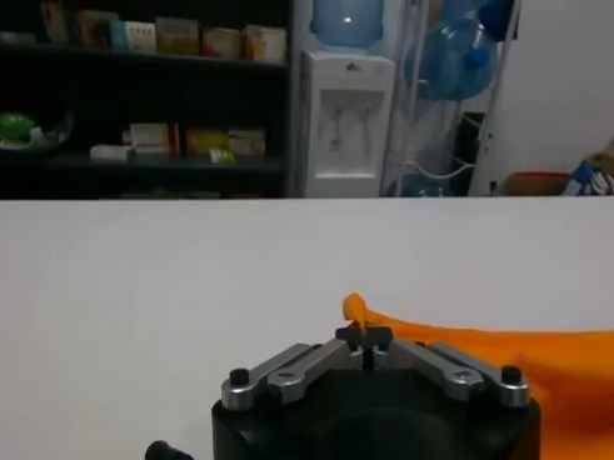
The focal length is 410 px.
The actual distance between point (537, 28) and point (493, 55) is close to 0.59 m.
Of point (563, 350) and point (240, 396), the one with the larger depth is point (563, 350).
Looking through the camera, point (444, 145) is about 1.97 m away.
Point (493, 55) appears at a camera distance of 1.40 m.
The range from the camera to point (342, 83) is 1.41 m.
